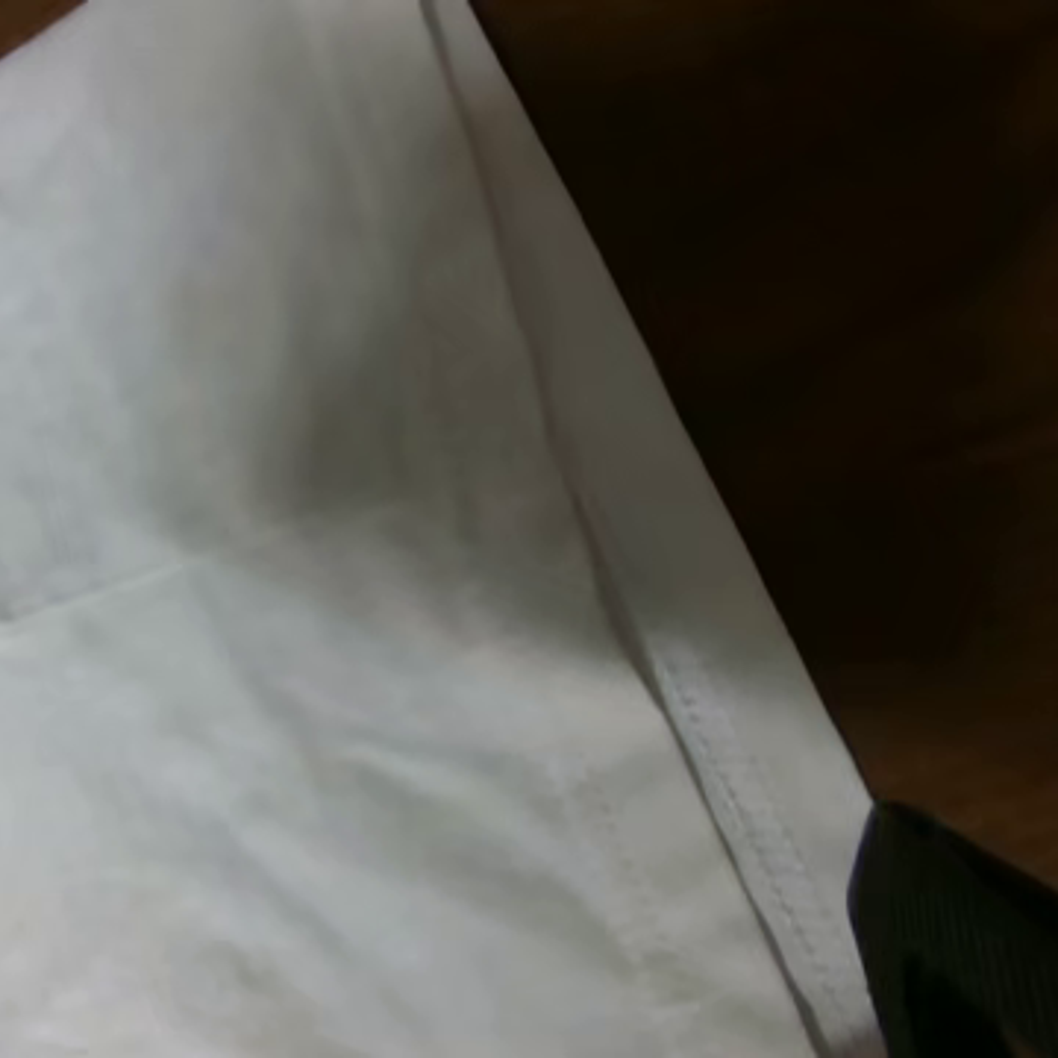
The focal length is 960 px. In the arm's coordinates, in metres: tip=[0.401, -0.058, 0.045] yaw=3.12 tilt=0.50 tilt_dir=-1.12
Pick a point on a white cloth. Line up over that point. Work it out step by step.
White cloth: pixel (36, 504)
Going straight down, the gripper lands at: (497, 753)
Error right in the image ≈ -0.085 m
Error up in the image ≈ 0.039 m
Image right, in the arm's axes = (cos(yaw), sin(yaw)) = (cos(3.12), sin(3.12)) = (-1.000, 0.022)
Image up, in the arm's axes = (-sin(yaw), cos(yaw)) = (-0.022, -1.000)
Move = error right × image right + error up × image up = -0.085 × (-1.000, 0.022) + 0.039 × (-0.022, -1.000) = (0.084, -0.041) m
Goal = tip + move = (0.401, -0.058) + (0.084, -0.041) = (0.485, -0.099) m
Length of the move = √(0.084² + (-0.041)²) = 0.093 m
Lined up before moving (within 0.02 m)? 0.093 ≥ 0.02, so no
